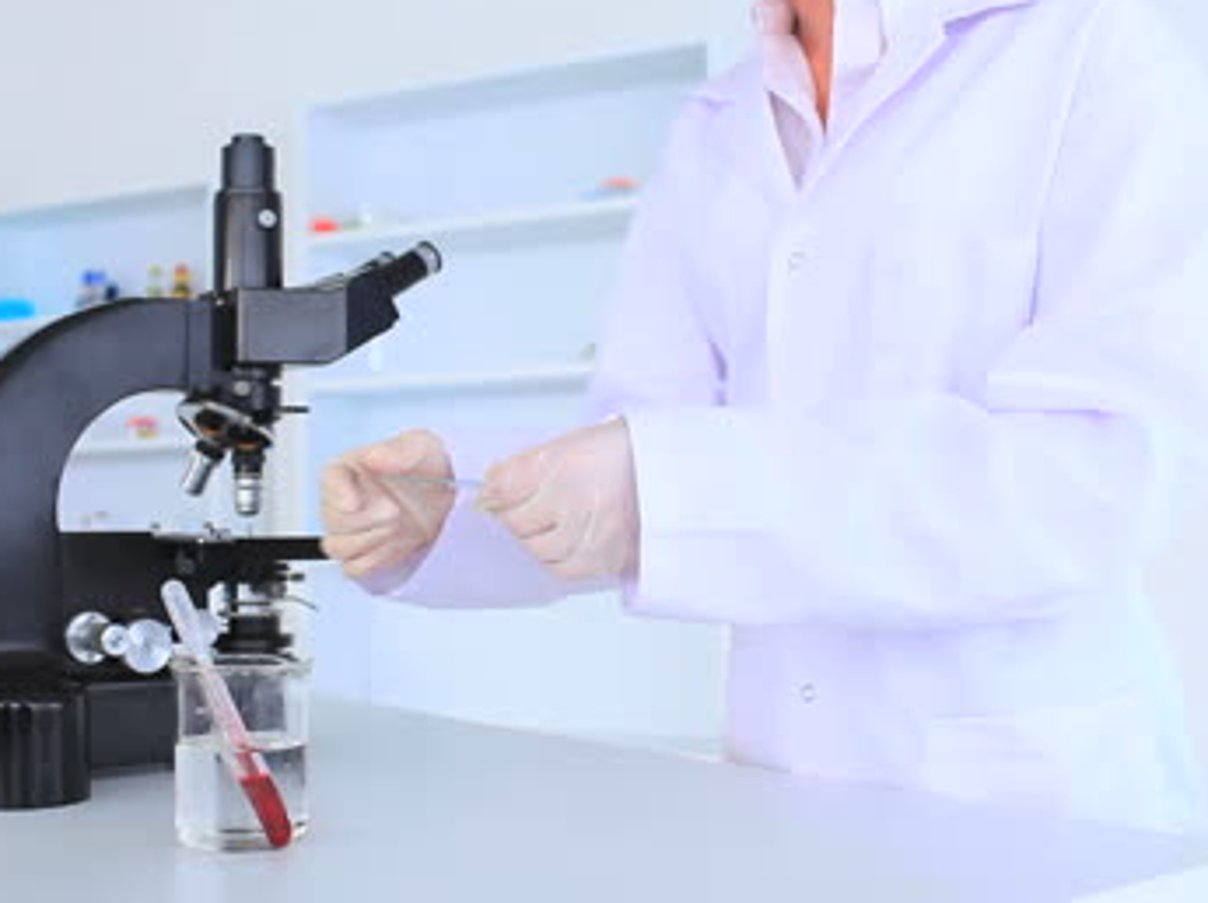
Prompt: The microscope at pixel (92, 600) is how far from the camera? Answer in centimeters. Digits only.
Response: 142.8

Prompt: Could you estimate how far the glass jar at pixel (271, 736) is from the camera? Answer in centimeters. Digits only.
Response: 120.4

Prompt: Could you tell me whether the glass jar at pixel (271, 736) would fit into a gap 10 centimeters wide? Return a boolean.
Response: True

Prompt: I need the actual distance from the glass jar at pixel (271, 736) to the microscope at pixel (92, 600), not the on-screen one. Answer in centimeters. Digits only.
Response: 26.0

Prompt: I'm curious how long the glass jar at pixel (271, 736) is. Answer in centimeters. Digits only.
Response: 9.8

